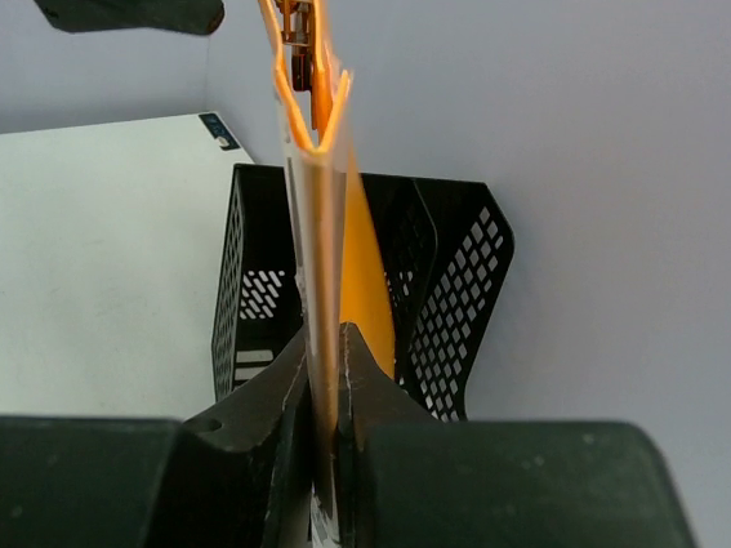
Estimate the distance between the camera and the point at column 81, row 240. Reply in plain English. From the look of it, the point at column 81, row 240 is 25.9in from the camera.
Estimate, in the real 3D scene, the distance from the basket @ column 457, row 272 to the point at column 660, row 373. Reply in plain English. Taking depth into account, the basket @ column 457, row 272 and the point at column 660, row 373 are 8.6in apart.
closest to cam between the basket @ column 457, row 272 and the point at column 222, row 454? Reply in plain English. In this photo, of the basket @ column 457, row 272 and the point at column 222, row 454, the one closer to the camera is the point at column 222, row 454.
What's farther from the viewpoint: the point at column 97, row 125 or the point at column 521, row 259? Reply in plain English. In terms of distance to the camera, between the point at column 97, row 125 and the point at column 521, row 259 the larger belongs to the point at column 97, row 125.
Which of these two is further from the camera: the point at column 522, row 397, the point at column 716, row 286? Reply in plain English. Of the point at column 522, row 397 and the point at column 716, row 286, the more distant from the viewpoint is the point at column 522, row 397.
